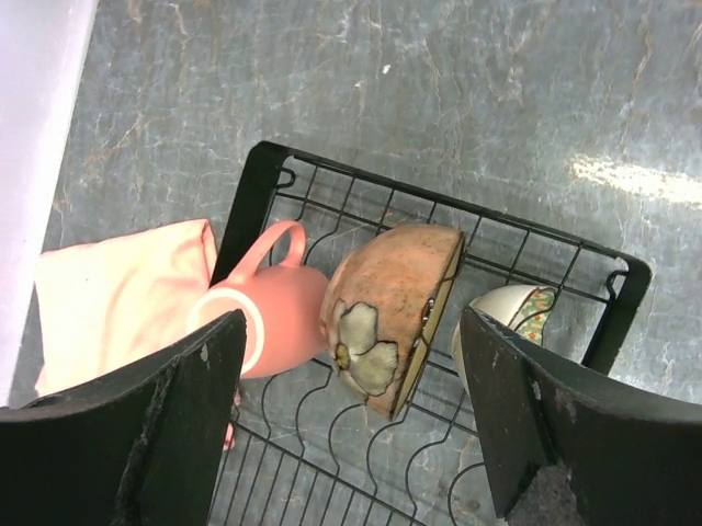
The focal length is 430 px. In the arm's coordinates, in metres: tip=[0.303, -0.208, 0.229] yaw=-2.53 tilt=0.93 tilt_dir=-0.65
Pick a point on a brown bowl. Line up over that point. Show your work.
Brown bowl: at (388, 290)
Spot straight below the gripper: (412, 299)
Error right in the picture ≈ -0.013 m
Error up in the picture ≈ 0.004 m
Picture right, in the arm's axes = (cos(yaw), sin(yaw)) = (cos(-2.53), sin(-2.53)) = (-0.819, -0.574)
Picture up, in the arm's axes = (-sin(yaw), cos(yaw)) = (0.574, -0.819)
Move = error right × picture right + error up × picture up = -0.013 × (-0.819, -0.574) + 0.004 × (0.574, -0.819) = (0.013, 0.004) m
Target = tip + move = (0.303, -0.208) + (0.013, 0.004) = (0.316, -0.204) m
Distance to move = √(0.013² + 0.004²) = 0.014 m
Lined up already (within 0.02 m)? 0.014 < 0.02, so yes
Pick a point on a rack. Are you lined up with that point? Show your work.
Rack: at (315, 459)
Spot straight below the gripper: (412, 299)
Error right in the picture ≈ -0.121 m
Error up in the picture ≈ -0.158 m
Picture right, in the arm's axes = (cos(yaw), sin(yaw)) = (cos(-2.53), sin(-2.53)) = (-0.819, -0.574)
Picture up, in the arm's axes = (-sin(yaw), cos(yaw)) = (0.574, -0.819)
Move = error right × picture right + error up × picture up = -0.121 × (-0.819, -0.574) + (-0.158) × (0.574, -0.819) = (0.008, 0.199) m
Target = tip + move = (0.303, -0.208) + (0.008, 0.199) = (0.311, -0.009) m
Distance to move = √(0.008² + 0.199²) = 0.199 m
Lined up (within 0.02 m)? 0.199 ≥ 0.02, so no
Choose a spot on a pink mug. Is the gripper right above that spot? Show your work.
Pink mug: at (279, 298)
Spot straight below the gripper: (412, 299)
Error right in the picture ≈ -0.095 m
Error up in the picture ≈ -0.004 m
Picture right, in the arm's axes = (cos(yaw), sin(yaw)) = (cos(-2.53), sin(-2.53)) = (-0.819, -0.574)
Picture up, in the arm's axes = (-sin(yaw), cos(yaw)) = (0.574, -0.819)
Move = error right × picture right + error up × picture up = -0.095 × (-0.819, -0.574) + (-0.004) × (0.574, -0.819) = (0.076, 0.058) m
Target = tip + move = (0.303, -0.208) + (0.076, 0.058) = (0.379, -0.150) m
Distance to move = √(0.076² + 0.058²) = 0.096 m
Lined up (within 0.02 m)? 0.096 ≥ 0.02, so no
